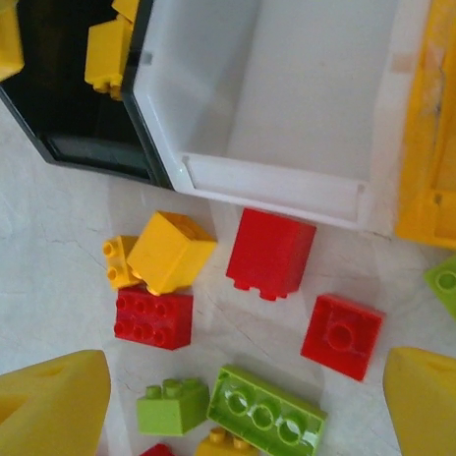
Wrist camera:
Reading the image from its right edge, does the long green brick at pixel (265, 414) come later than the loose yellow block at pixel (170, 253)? no
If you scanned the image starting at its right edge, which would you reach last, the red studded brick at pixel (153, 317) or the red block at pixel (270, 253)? the red studded brick
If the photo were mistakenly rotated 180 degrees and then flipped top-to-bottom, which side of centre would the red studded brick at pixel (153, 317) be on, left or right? right
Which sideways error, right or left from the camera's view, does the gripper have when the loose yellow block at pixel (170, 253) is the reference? right
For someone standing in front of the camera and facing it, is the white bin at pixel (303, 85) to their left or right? left
